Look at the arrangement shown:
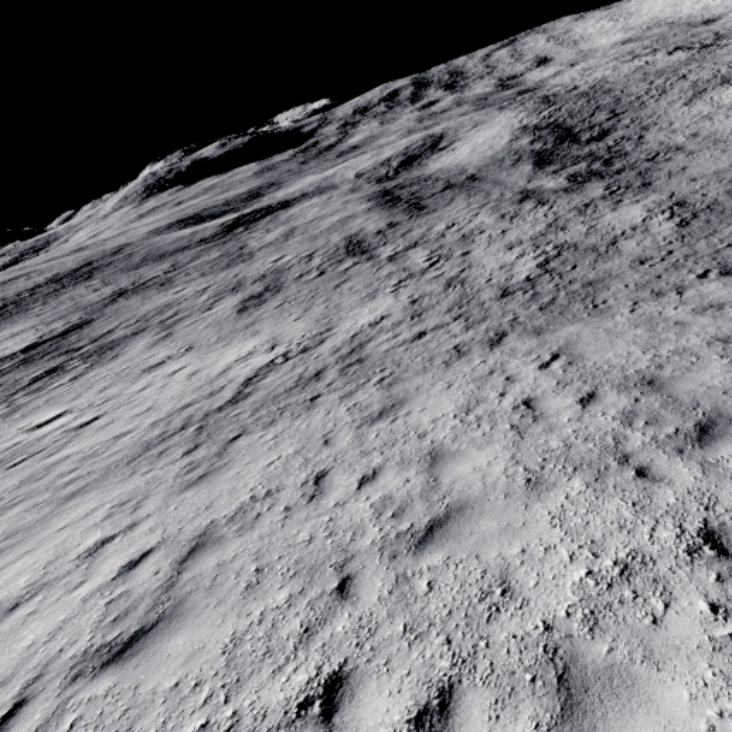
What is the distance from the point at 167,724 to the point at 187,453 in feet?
24.3

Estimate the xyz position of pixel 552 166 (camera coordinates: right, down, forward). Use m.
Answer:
(14.76, -15.64, 35.66)

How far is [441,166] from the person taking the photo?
166ft

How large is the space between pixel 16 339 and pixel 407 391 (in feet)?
127

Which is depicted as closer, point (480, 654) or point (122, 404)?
point (480, 654)

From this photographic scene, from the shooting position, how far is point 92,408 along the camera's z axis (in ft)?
59.4

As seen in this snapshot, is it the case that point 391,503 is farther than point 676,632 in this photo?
Yes

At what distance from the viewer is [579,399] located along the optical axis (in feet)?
26.0

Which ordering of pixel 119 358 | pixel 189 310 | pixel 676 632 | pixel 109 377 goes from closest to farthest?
1. pixel 676 632
2. pixel 109 377
3. pixel 119 358
4. pixel 189 310

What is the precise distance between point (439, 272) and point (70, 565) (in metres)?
17.0

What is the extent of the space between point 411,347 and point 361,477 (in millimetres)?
6429

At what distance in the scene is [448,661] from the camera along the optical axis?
13.5ft

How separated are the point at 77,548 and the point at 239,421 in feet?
15.0

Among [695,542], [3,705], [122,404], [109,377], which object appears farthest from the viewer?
[109,377]

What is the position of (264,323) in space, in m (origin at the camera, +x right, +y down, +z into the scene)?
(-4.77, -1.97, 21.82)

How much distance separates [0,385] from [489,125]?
5880 cm

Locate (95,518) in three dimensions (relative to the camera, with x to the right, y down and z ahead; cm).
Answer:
(-560, 320, 960)

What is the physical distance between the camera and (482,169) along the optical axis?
4187 cm

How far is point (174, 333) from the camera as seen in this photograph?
25.4m

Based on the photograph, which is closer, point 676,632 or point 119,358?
point 676,632

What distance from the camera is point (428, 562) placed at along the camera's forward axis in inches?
213

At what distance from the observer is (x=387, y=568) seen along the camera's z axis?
5553 millimetres

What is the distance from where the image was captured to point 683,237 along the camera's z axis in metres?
15.9
